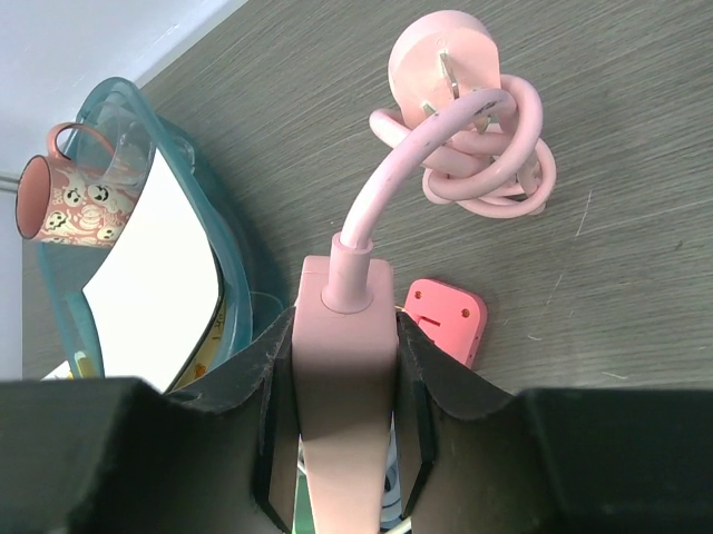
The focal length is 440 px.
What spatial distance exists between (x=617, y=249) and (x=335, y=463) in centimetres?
20.7

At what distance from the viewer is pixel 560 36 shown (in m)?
0.275

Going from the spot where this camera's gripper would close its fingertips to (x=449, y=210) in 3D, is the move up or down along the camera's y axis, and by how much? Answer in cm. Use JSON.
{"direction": "up", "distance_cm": 5.7}

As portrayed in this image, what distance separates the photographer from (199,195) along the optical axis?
1.122ft

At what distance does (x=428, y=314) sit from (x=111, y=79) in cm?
39.1

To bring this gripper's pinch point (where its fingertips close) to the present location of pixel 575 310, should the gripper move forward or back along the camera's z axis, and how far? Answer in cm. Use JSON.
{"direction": "forward", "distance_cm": 11.0}

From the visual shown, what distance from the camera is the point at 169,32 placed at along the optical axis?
20.66 inches

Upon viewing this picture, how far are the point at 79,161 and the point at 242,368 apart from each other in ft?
1.526

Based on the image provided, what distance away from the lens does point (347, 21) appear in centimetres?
37.5

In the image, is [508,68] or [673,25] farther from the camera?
[508,68]

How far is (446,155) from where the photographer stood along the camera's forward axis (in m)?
0.140

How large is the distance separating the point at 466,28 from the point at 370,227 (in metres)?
0.068

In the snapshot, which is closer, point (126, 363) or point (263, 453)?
point (263, 453)

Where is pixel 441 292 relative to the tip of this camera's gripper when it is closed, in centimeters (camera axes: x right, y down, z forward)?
(5.8, -0.1, 14.2)

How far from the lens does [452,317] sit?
0.937 feet

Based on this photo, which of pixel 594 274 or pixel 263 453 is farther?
pixel 594 274

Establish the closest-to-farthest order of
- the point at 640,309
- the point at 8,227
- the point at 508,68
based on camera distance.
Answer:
the point at 640,309 → the point at 508,68 → the point at 8,227

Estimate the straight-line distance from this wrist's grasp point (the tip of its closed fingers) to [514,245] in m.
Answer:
0.172

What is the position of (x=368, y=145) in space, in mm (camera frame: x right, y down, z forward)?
(8, -98, 353)

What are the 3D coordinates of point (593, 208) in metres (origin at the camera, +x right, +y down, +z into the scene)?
(0.140, -0.034, 0.258)

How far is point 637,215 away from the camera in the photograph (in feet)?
0.803

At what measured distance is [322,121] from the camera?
1.255ft

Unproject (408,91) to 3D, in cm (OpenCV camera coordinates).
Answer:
(1.6, -5.6, 13.9)

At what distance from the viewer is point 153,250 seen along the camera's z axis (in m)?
0.414

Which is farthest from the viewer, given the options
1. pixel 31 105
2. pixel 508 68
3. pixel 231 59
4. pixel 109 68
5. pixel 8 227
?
pixel 8 227

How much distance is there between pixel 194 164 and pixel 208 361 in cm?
22.3

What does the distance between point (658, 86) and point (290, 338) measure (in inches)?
10.15
